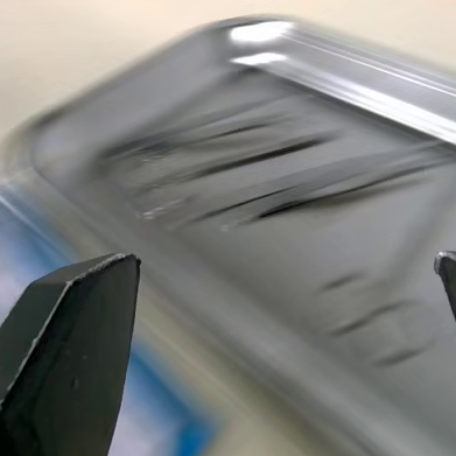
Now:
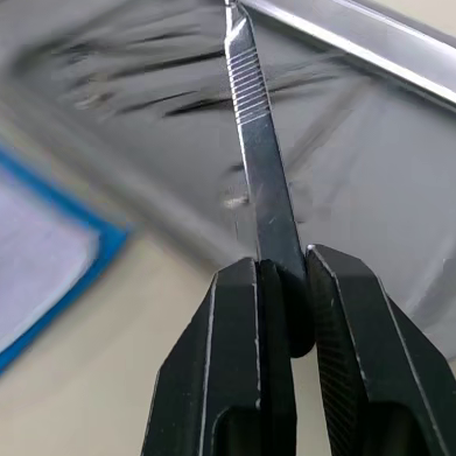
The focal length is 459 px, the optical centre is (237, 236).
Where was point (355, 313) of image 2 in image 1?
on the gripper
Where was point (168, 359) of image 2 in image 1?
on the gripper
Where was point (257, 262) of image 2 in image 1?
on the gripper
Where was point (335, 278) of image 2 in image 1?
on the gripper
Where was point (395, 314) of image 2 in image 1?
on the gripper
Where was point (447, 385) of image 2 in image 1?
on the gripper
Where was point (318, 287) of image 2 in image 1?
on the gripper
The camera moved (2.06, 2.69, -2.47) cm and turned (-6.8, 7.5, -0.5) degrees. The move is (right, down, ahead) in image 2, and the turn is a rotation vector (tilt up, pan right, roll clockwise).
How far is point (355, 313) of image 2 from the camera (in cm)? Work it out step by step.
In image 1: it moves with the camera, so can't triangulate
Depth by eye: about 6.8 cm
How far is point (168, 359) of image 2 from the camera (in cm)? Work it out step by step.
In image 1: it moves with the camera, so can't triangulate
Depth by eye: about 6.6 cm
